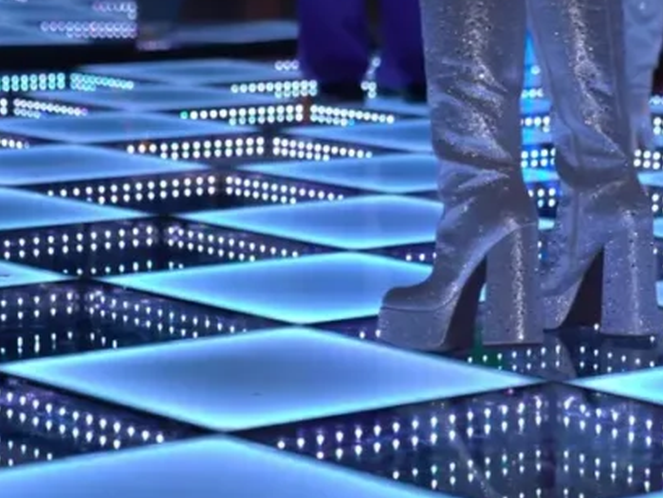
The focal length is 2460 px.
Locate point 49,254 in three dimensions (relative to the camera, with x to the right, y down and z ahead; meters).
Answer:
(-0.36, 0.01, 3.20)

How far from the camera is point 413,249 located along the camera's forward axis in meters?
3.22

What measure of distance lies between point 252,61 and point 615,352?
344 centimetres

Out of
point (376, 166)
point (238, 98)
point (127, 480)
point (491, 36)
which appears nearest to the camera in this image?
point (127, 480)

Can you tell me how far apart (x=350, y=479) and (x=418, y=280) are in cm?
91

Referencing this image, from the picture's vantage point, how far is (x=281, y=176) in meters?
3.92

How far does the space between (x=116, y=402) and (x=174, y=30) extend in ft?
13.2

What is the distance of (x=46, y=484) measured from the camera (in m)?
2.07

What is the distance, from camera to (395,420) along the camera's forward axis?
2.28 meters

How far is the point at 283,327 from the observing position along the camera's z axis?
2.72 m

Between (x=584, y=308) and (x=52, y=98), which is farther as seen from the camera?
(x=52, y=98)

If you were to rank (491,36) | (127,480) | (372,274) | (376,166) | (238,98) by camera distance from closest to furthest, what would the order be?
(127,480) < (491,36) < (372,274) < (376,166) < (238,98)

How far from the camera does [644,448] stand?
86.4 inches

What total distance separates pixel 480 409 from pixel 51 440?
41 cm

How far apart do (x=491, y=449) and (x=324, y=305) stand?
2.25ft

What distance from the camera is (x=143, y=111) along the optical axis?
4.86m

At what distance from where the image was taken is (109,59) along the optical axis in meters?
6.04

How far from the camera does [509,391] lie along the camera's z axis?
2.42m

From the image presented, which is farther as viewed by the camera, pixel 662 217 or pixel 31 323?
pixel 662 217

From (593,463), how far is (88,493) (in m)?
0.44

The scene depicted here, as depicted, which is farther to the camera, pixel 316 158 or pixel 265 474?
pixel 316 158

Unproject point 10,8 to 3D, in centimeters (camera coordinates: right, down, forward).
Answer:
(-81, -61, 626)

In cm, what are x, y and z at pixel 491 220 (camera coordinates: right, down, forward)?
(17, -3, 254)
